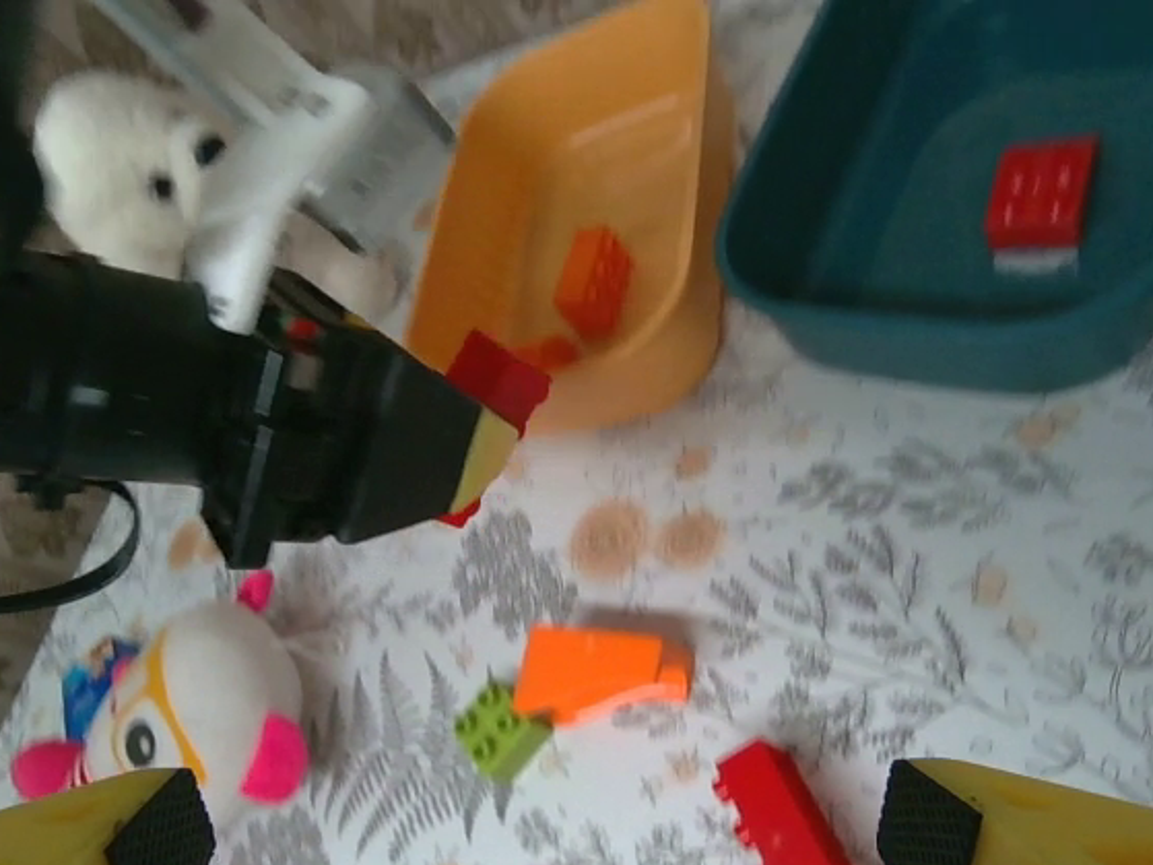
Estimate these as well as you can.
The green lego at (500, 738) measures 4 cm across.
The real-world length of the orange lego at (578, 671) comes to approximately 7 cm.
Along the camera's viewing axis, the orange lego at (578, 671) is 32 cm out.
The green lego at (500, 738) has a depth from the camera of 35 cm.
